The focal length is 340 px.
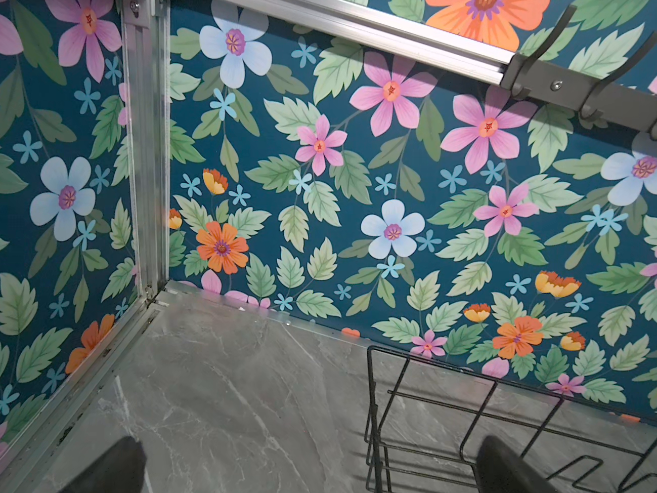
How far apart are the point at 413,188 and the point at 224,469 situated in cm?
38.4

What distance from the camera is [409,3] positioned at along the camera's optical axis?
0.37 m

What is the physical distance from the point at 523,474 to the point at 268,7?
41.4cm

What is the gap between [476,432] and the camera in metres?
0.47

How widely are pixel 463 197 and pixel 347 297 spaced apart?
22.1 cm

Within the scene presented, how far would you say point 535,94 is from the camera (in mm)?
361

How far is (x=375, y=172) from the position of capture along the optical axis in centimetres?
45.3

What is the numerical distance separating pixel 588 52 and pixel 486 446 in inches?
16.88

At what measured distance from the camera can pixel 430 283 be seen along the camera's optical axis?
51.9 cm

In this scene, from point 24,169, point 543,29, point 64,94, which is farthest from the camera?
point 543,29

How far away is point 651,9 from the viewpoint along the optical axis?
34.9 cm

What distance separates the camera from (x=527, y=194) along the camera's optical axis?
0.45m

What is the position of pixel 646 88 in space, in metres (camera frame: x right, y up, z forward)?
(0.336, 0.155, 0.380)

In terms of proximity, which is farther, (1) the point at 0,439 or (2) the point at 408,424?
(2) the point at 408,424

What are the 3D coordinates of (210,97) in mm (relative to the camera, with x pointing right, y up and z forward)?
(-151, 175, 431)

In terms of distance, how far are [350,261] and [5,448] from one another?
0.45 m

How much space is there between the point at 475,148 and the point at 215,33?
1.096ft

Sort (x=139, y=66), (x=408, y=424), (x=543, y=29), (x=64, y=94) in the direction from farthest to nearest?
(x=408, y=424), (x=139, y=66), (x=543, y=29), (x=64, y=94)

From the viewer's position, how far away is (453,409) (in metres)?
0.49

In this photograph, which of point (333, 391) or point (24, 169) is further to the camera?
point (333, 391)

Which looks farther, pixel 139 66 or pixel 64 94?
pixel 139 66

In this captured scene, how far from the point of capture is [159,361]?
1.397ft

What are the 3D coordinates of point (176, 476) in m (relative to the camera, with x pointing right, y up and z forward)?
(-0.154, -0.218, 0.329)
